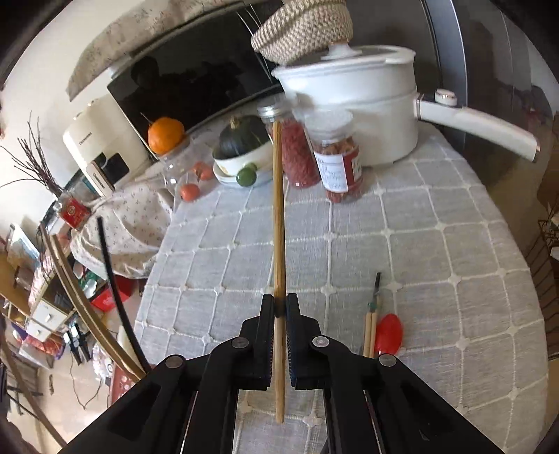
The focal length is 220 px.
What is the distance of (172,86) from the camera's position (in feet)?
1.09

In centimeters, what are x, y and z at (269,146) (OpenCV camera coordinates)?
(-1.8, -15.6, 31.5)

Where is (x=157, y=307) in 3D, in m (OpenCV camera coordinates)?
(-0.203, 0.100, 0.300)

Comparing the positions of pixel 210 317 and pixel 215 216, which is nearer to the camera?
pixel 210 317

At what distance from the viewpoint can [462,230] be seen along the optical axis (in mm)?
194

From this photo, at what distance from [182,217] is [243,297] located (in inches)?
10.15

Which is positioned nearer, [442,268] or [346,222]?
[442,268]

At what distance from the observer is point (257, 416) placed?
166 millimetres

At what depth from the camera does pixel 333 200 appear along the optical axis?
0.960 ft

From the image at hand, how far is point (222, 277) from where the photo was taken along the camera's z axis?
28.9 centimetres

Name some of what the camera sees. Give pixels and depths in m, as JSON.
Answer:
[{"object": "table", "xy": [437, 251], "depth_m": 0.198}, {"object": "red-filled jar", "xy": [297, 154], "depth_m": 0.286}, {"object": "white pot", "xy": [363, 101], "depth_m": 0.210}, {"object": "single wooden chopstick", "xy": [278, 217], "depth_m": 0.128}, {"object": "red spoon", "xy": [388, 334], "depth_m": 0.171}]

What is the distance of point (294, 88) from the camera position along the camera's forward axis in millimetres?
237

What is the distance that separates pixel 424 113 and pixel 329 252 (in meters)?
0.25

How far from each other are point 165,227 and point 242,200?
0.35m

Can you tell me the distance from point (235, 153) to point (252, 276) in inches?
8.53

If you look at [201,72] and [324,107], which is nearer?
[324,107]

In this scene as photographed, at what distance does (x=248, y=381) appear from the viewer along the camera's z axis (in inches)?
2.55

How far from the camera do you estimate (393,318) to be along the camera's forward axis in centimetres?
17.9
